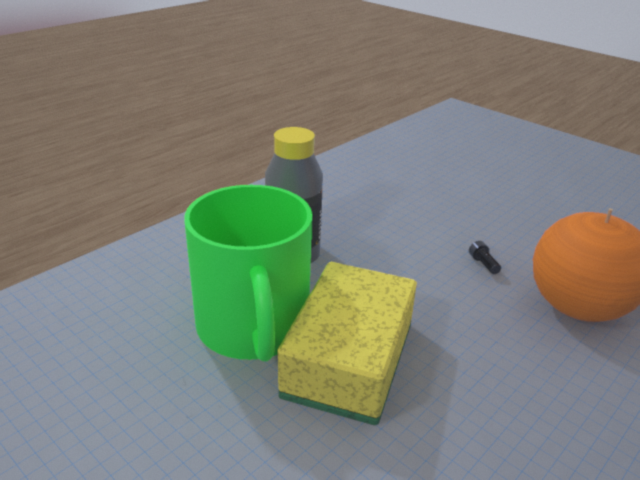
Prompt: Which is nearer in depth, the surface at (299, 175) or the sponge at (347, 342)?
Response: sponge at (347, 342)

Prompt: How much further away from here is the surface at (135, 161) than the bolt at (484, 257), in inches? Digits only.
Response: 88.1

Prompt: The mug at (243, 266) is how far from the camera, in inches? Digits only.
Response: 14.2

